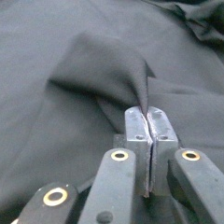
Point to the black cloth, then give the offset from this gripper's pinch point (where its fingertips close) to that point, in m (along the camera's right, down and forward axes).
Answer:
(125, 77), offset (-0.006, -0.031, 0.021)

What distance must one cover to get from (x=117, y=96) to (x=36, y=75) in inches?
3.52

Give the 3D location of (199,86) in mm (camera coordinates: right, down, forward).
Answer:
(82, -24, 187)

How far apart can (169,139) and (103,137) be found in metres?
0.089

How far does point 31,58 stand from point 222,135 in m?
0.187

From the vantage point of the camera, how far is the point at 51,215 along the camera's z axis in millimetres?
51

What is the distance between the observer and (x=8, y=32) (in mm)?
223

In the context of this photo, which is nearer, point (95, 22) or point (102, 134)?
point (102, 134)

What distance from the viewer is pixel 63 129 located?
0.538 ft

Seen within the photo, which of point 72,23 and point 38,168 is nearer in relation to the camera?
point 38,168

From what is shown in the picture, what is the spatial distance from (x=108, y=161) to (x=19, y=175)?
0.296 ft

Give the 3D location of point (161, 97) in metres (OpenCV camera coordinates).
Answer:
(0.042, -0.012, 0.169)

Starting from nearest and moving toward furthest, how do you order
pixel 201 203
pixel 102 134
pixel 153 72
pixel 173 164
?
pixel 201 203, pixel 173 164, pixel 102 134, pixel 153 72

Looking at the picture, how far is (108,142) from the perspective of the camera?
0.530ft

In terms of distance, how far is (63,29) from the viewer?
225 millimetres

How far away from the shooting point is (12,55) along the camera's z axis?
205 mm

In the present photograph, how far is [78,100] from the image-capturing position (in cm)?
17.7

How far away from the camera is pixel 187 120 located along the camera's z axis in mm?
160
